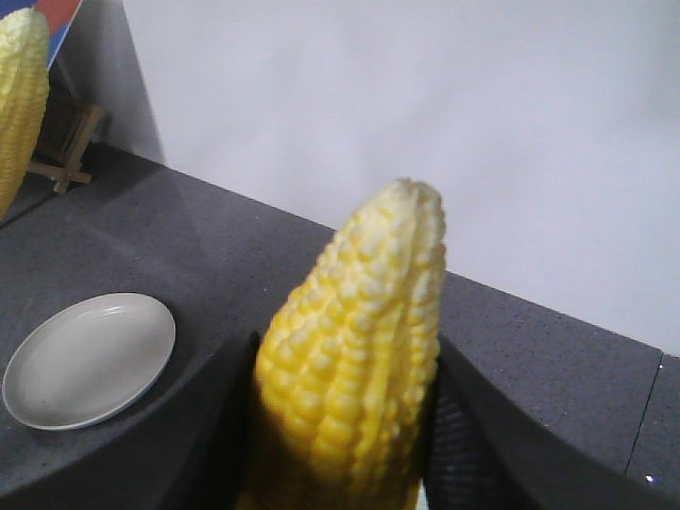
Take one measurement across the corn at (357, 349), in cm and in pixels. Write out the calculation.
Real span ≈ 3.3 cm
Edge pixels: (264, 337), (435, 359)
Span in pixels = √((435 - 264)² + (359 - 337)²) = 172 px
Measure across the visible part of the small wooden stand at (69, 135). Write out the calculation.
Real span ≈ 18.7 cm
Edge pixels: (55, 190), (79, 101)
Span in pixels = √((79 - 55)² + (190 - 101)²) = 92 px
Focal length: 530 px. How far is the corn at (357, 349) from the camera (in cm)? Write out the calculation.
Distance from the camera = focal length · real span / span in pixels = 530 · 3.3 / 172 = 10.2 cm
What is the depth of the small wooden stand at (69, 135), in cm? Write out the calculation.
Distance from the camera = focal length · real span / span in pixels = 530 · 18.7 / 92 = 107.7 cm
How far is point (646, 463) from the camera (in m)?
0.507
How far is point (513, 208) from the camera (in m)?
0.615
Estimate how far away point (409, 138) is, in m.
0.659
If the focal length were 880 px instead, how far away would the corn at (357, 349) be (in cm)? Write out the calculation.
Distance from the camera = focal length · real span / span in pixels = 880 · 3.3 / 172 = 16.9 cm
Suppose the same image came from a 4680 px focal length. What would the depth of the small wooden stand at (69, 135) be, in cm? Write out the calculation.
Distance from the camera = focal length · real span / span in pixels = 4680 · 18.7 / 92 = 951.3 cm
